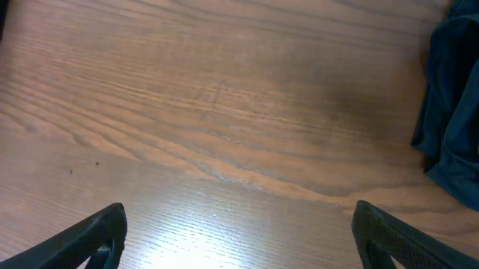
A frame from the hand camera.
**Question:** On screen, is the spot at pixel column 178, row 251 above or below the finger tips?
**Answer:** Below.

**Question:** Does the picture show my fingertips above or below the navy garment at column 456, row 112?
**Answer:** Below.

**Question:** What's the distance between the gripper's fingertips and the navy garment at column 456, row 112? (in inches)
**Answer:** 10.1 inches.

